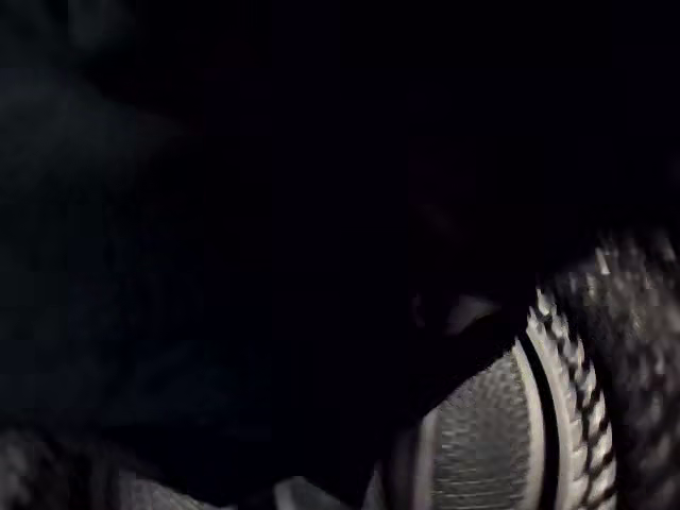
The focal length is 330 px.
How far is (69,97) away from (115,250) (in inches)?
1.54

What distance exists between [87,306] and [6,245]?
2.3cm

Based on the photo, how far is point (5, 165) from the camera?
79 mm

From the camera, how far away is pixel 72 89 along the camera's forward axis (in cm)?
8.2

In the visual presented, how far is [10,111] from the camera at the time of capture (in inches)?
3.07

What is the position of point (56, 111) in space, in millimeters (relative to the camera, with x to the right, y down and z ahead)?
(-72, -40, 81)

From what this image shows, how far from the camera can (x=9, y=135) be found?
0.256ft

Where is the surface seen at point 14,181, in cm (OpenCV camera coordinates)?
(-7.9, -2.2, 7.9)

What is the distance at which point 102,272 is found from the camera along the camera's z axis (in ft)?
0.270

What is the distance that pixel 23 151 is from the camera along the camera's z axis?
80mm

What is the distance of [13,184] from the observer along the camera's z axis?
79mm

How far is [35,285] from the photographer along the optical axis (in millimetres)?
83

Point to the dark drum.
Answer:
[478, 426]
